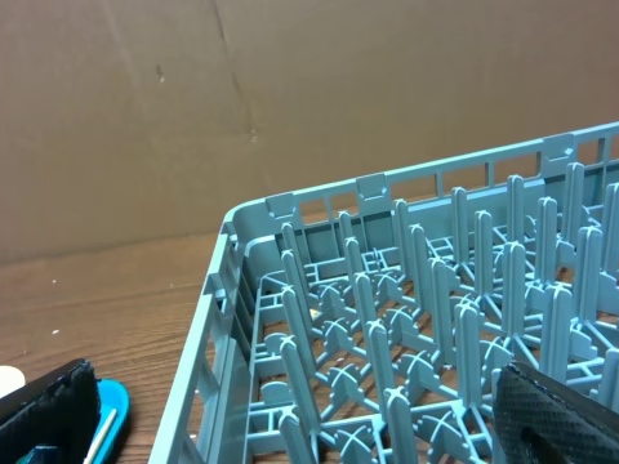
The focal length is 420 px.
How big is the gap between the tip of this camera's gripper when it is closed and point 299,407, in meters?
0.184

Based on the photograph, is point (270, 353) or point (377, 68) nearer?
point (270, 353)

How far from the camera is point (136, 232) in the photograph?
26.77 inches

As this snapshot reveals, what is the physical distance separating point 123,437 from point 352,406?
185 millimetres

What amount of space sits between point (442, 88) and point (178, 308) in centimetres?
43.1

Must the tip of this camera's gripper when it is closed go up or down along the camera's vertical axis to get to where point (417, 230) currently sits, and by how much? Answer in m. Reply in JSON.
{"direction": "up", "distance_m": 0.036}

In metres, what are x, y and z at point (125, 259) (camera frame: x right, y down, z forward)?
(-0.285, 0.043, 0.638)

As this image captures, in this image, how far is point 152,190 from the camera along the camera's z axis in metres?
0.642

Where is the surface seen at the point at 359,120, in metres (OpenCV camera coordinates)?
(0.067, -0.152, 0.571)

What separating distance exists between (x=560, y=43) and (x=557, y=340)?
42.7 centimetres

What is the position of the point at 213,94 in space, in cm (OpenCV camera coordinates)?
(-13.2, -18.8, 56.7)

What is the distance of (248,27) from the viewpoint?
525mm

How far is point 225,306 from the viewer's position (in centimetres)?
31.5

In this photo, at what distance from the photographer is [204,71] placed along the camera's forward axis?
55.3 centimetres

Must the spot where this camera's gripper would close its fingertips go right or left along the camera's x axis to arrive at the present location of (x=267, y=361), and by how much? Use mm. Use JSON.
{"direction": "left", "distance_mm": 31}

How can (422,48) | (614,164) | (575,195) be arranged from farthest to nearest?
(422,48) > (614,164) > (575,195)

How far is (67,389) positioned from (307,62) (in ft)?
1.724

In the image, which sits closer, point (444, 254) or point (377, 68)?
point (444, 254)

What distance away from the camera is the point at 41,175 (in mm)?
646

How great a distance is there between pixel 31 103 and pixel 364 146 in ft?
1.595

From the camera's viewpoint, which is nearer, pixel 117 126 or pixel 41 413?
pixel 41 413

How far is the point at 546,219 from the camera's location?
13.16 inches

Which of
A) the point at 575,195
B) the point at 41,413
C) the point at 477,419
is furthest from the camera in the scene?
the point at 575,195

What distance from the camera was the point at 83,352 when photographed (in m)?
0.439

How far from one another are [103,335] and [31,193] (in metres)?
0.349

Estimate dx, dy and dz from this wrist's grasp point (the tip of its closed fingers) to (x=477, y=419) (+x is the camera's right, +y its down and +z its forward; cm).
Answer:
(10.6, 8.0, 16.3)

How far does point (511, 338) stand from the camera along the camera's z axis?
1.034ft
